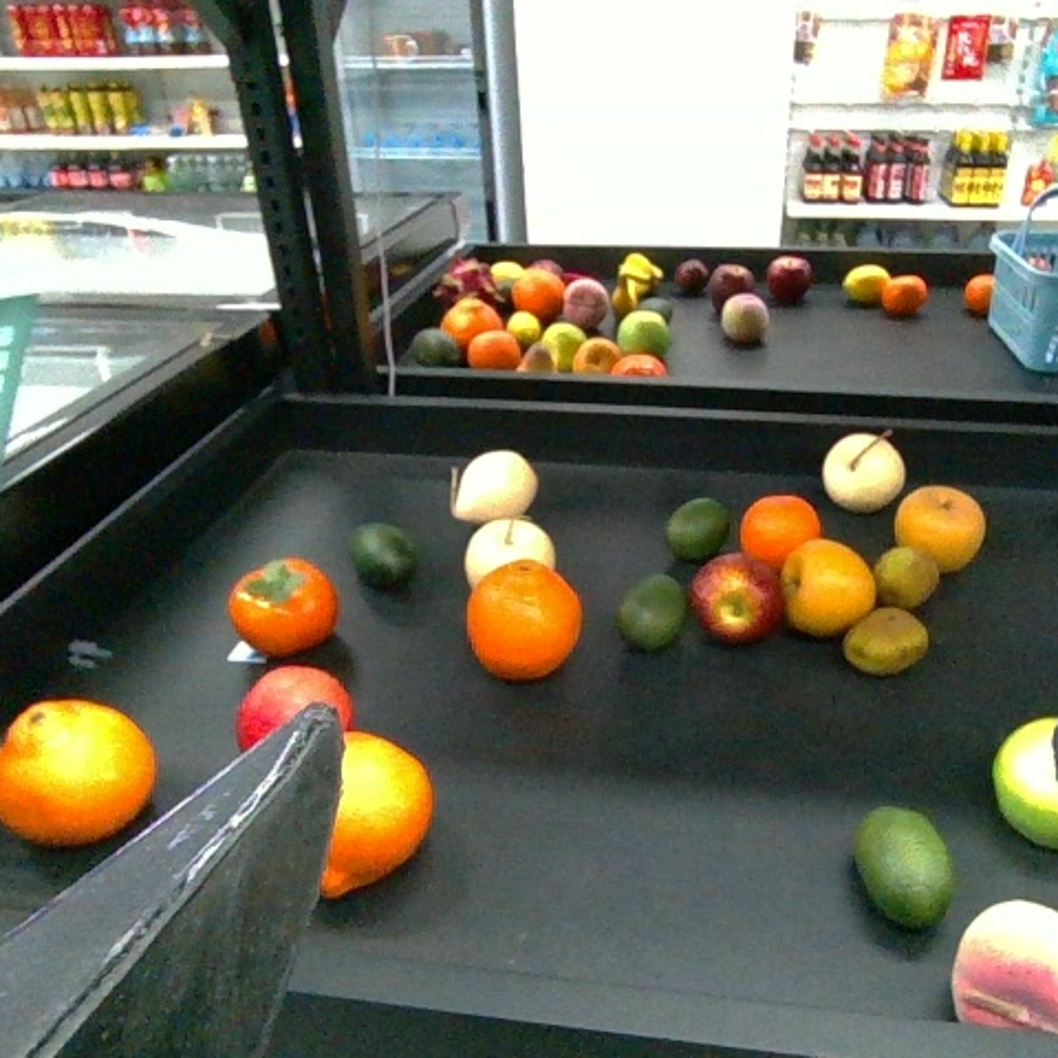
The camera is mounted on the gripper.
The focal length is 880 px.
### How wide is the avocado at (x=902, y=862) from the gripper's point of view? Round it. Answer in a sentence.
Side to side, the width of the avocado at (x=902, y=862) is about 0.06 m.

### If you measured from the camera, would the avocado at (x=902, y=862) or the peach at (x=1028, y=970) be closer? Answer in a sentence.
Comparing how far the avocado at (x=902, y=862) and the peach at (x=1028, y=970) are from the camera, the nearer is the peach.

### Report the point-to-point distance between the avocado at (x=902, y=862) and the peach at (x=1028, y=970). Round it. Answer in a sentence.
The distance from the avocado at (x=902, y=862) to the peach at (x=1028, y=970) is 0.09 m.

